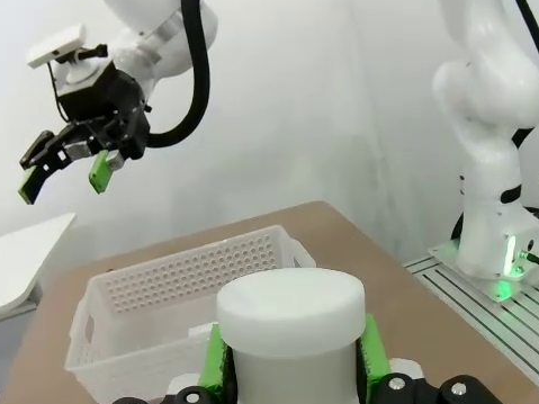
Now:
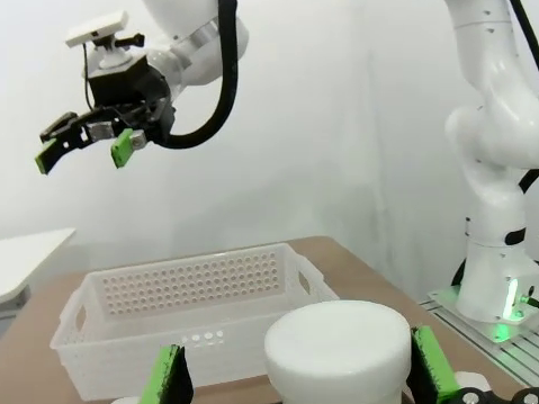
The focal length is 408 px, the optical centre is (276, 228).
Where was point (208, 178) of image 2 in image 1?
[201, 146]
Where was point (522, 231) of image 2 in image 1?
[518, 188]
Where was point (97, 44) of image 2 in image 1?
[60, 61]
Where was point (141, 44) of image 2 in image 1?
[104, 54]
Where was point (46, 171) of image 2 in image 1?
[32, 202]
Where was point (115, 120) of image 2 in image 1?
[90, 139]
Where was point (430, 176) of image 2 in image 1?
[425, 120]
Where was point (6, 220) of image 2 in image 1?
[6, 215]
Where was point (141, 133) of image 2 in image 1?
[116, 153]
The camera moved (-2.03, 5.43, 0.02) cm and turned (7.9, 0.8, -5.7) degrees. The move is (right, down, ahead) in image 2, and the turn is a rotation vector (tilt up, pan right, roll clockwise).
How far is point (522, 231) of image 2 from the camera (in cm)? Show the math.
Same point in image 1: (518, 188)
Lens distortion: too large to triangulate
Depth ~ 64.6 cm
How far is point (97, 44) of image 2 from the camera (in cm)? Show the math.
Same point in image 1: (60, 61)
Lens distortion: too large to triangulate
Depth ~ 39.0 cm
